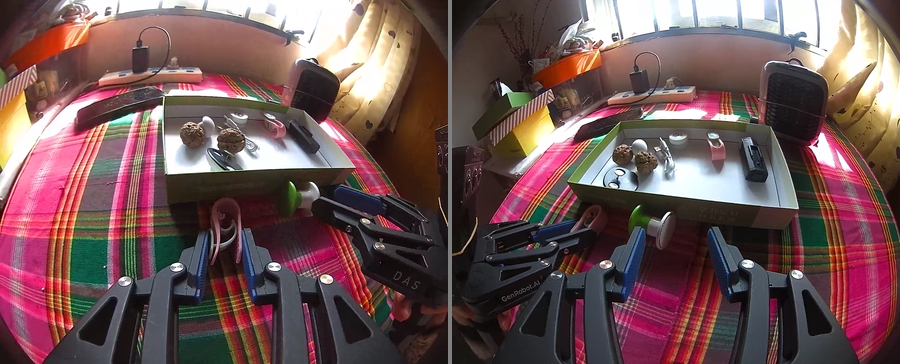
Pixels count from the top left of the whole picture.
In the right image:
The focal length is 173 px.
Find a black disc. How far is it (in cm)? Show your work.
Pixel: (621, 179)
Opposite edges: (603, 176), (638, 179)
Size in pixels = sqrt((638 - 603)**2 + (179 - 176)**2) = 35 px
Real size ~ 4.1 cm
Distance from the camera = focal length * real size / size in pixels = 173 * 4.1 / 35 = 20.3 cm
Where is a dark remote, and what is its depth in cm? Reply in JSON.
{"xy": [609, 123], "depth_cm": 33.3}
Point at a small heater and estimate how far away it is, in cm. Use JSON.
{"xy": [794, 104], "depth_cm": 19.0}
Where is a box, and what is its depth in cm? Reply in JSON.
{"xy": [732, 215], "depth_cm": 14.1}
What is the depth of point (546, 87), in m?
0.41
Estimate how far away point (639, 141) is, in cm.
23.1
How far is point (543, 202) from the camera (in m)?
0.21
